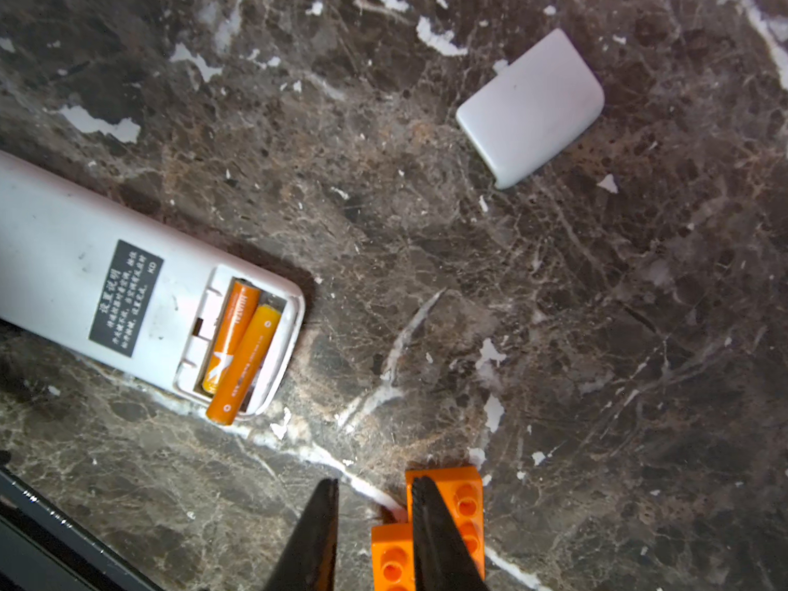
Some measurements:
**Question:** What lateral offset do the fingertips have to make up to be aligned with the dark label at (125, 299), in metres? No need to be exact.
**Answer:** left 0.09 metres

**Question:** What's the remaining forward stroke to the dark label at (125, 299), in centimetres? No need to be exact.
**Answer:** ~5 centimetres

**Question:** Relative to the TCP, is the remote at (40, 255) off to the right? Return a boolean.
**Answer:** false

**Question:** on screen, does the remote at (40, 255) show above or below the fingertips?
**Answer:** above

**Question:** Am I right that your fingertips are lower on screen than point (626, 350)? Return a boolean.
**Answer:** true

